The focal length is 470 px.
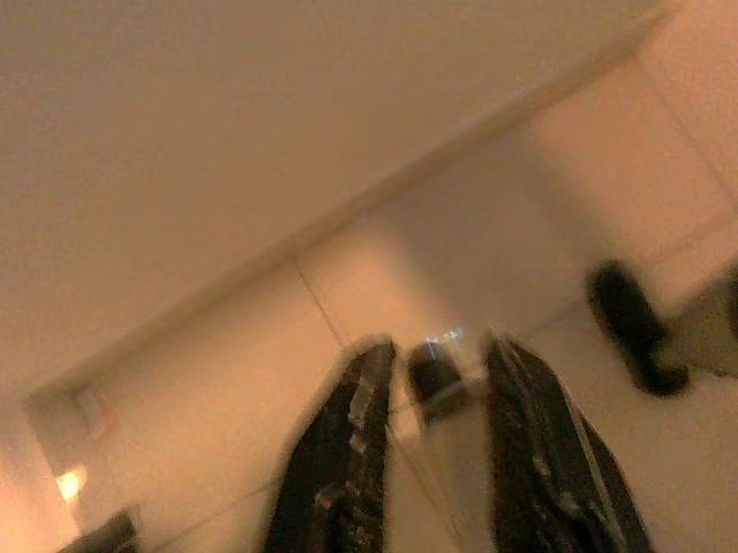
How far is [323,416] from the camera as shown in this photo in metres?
0.081

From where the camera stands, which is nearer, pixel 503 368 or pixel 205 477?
pixel 503 368

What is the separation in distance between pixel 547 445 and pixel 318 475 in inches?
1.40

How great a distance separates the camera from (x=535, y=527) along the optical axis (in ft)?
0.217

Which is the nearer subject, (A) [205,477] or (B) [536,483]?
(B) [536,483]

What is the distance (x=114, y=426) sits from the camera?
2.240ft

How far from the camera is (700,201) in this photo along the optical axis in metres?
0.623

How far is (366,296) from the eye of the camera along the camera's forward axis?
65.2 centimetres

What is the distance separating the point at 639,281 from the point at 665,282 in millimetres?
34

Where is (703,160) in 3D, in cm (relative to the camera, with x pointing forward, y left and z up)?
(62.7, -44.4, 15.4)

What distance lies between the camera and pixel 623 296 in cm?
60.9

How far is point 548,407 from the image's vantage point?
0.080 m

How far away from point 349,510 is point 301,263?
24.02 inches

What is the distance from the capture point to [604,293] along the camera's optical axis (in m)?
0.619

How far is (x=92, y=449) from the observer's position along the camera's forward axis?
0.675 meters

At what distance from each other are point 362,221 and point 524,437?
0.594 meters

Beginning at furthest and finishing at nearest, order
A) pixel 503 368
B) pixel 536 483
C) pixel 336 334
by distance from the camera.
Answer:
pixel 336 334
pixel 503 368
pixel 536 483

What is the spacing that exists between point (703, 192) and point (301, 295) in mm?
561

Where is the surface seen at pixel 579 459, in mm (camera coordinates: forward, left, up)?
(71, -31, -28)

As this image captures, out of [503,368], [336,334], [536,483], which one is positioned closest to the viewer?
[536,483]

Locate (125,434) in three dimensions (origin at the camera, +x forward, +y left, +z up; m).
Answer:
(0.681, 0.361, -0.233)
